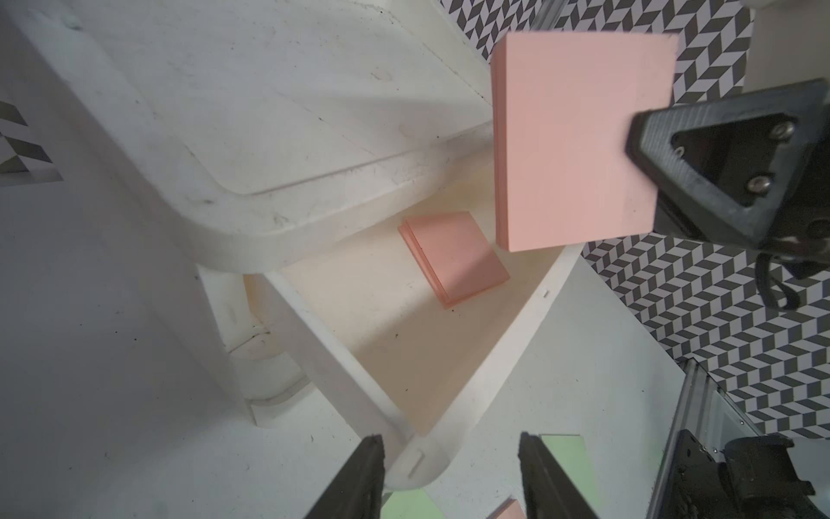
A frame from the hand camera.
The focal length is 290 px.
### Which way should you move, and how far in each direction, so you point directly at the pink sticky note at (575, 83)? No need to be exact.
It needs 5 cm right and 10 cm up.

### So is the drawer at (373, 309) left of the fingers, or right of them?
The drawer at (373, 309)? left.

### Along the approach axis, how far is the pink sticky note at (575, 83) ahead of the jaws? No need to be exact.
Roughly 8 cm.

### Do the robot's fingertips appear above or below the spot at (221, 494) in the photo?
The robot's fingertips appear above the spot at (221, 494) in the photo.

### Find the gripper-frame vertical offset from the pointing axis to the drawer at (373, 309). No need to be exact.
Shift 2 cm down.

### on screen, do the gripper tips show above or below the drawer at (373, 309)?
The gripper tips appear below the drawer at (373, 309) in the picture.

